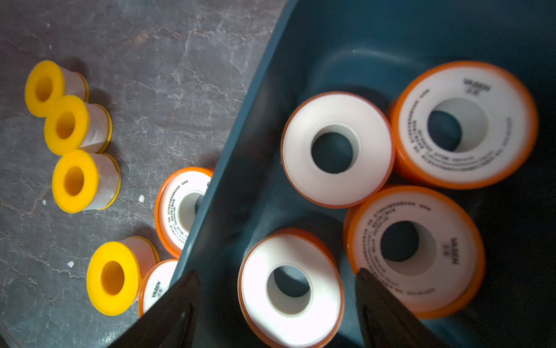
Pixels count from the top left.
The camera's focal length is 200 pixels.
Q: Required end-effector translation to the teal storage box @ (240, 135)? [cm]
A: left 1.9 centimetres, up 5.6 centimetres, forward 4.0 centimetres
